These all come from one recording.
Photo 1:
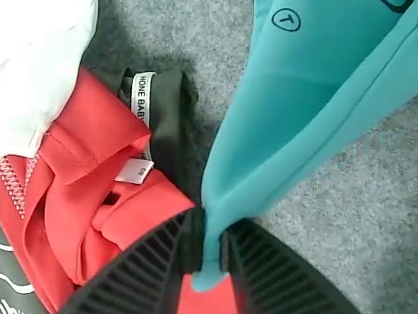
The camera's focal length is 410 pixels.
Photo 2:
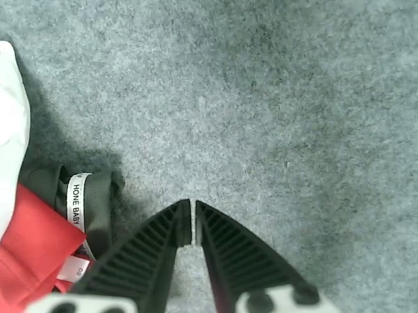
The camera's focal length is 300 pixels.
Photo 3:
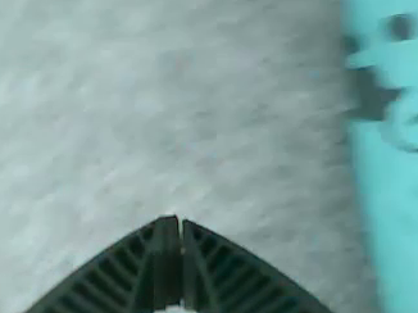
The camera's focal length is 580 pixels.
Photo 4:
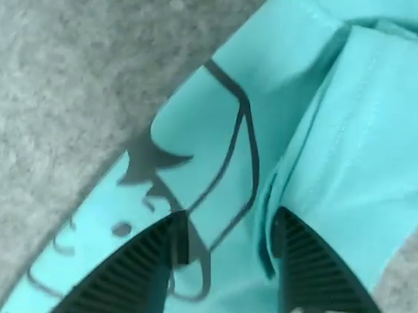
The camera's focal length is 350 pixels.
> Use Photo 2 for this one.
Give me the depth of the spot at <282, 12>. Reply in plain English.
16.3 centimeters.
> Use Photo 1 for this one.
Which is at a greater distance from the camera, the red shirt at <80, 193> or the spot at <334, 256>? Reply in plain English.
That's the spot at <334, 256>.
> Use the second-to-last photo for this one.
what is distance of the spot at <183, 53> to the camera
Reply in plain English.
Approximately 21.1 centimeters.
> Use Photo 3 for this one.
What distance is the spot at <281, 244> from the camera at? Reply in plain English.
Maybe 24.0 centimeters.
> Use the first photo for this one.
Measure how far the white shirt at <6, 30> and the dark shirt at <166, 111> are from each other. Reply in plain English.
~8.3 centimeters
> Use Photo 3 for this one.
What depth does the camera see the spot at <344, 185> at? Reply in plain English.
That's 23.0 centimeters.
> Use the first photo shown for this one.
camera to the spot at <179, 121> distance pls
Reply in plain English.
19.9 centimeters, roughly.
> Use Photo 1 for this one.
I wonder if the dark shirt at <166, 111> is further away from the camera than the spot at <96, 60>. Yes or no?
No.
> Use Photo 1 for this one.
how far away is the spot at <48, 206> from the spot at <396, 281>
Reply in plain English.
About 17.6 centimeters, straight-line.
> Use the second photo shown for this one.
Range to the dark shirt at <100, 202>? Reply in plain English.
That's 17.7 centimeters.
